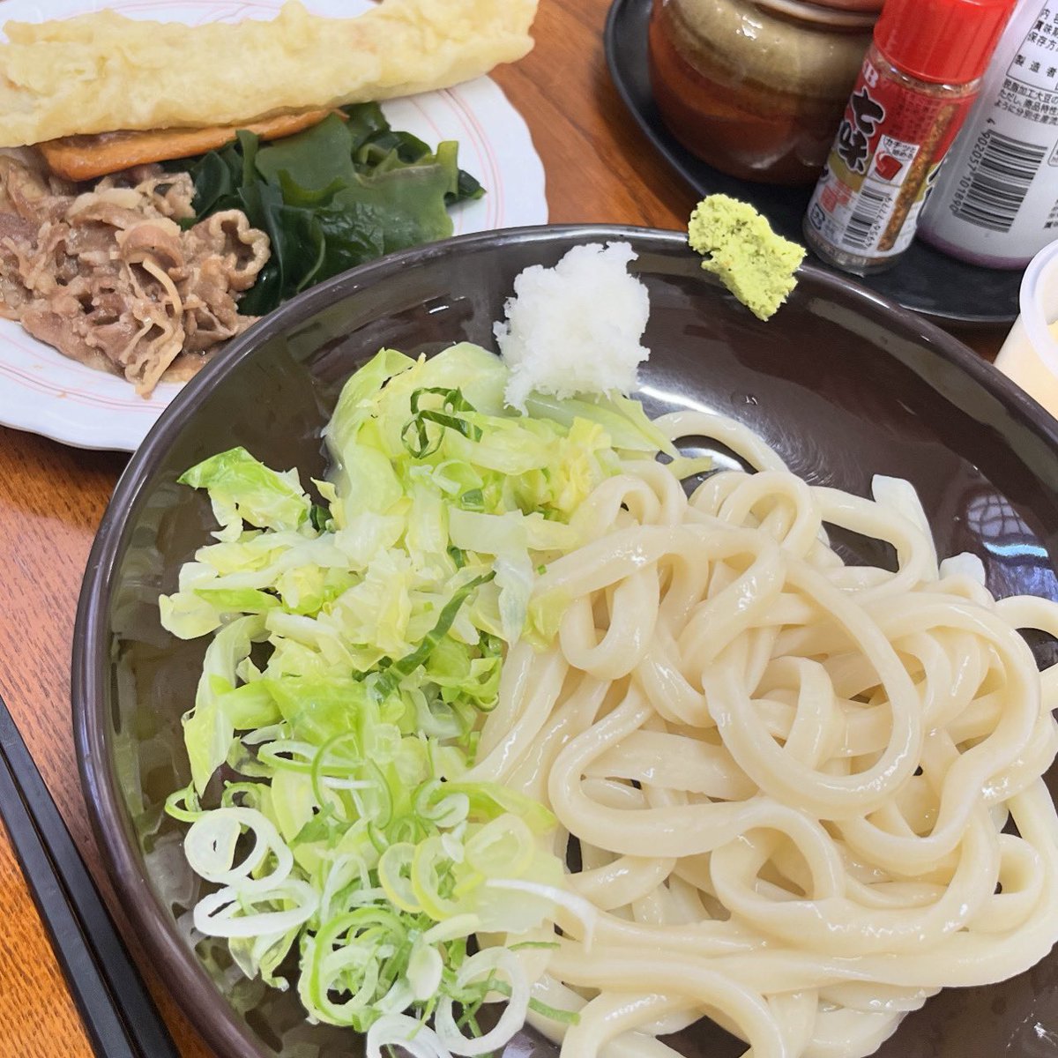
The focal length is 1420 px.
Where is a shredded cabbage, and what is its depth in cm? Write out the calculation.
Position in the image: (382, 693)
Edge pixels: (339, 1021), (429, 360)
Size in the image = sqrt((429 - 339)^2 + (1021 - 360)^2) = 667 px
True size ≈ 14.5 cm
Distance from the camera = focal length * true size / size in the image = 1420 * 14.5 / 667 = 30.9 cm
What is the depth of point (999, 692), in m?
0.334
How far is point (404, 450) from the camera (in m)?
0.341
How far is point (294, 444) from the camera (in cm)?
34.9
